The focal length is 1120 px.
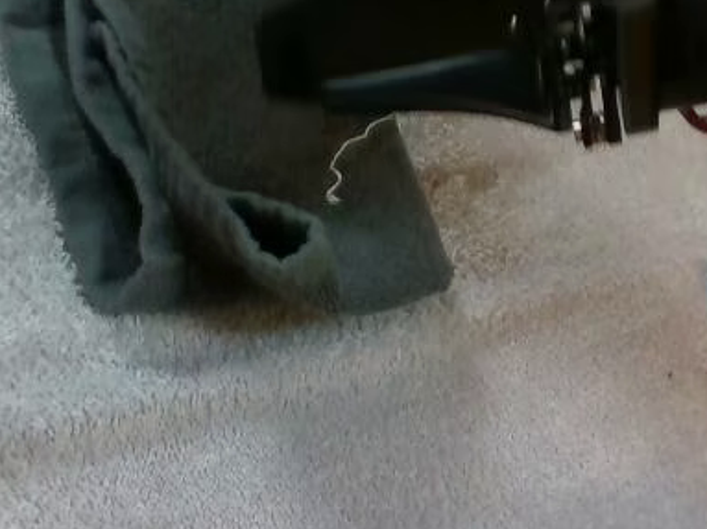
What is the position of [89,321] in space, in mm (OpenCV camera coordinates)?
(-81, 18, 340)

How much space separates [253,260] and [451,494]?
14.7cm

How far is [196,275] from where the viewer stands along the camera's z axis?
37.2cm

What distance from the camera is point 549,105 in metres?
0.27

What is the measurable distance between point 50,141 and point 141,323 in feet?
0.21

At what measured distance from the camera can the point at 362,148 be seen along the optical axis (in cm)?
41.7

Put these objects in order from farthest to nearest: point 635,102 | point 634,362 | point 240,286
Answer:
point 634,362
point 240,286
point 635,102

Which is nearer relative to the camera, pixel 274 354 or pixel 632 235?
pixel 274 354

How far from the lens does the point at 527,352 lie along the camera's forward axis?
488 millimetres

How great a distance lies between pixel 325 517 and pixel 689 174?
32.7 centimetres

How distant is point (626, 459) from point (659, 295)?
0.306ft

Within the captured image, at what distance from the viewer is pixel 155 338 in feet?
1.18

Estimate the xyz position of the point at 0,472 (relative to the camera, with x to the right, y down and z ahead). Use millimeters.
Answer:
(-99, 59, 312)

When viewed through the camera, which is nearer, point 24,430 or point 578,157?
point 24,430

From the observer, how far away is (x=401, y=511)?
416mm

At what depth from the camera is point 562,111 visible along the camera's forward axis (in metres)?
0.27

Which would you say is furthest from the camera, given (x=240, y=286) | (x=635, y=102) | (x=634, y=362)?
(x=634, y=362)

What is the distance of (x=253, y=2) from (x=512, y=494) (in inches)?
8.71

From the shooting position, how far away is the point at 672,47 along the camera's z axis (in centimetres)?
25.8

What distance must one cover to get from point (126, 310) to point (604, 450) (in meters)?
0.25

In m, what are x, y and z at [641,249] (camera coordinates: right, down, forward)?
(0.142, -0.007, 0.566)

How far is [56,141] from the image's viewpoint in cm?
33.6

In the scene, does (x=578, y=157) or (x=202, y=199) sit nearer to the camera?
(x=202, y=199)
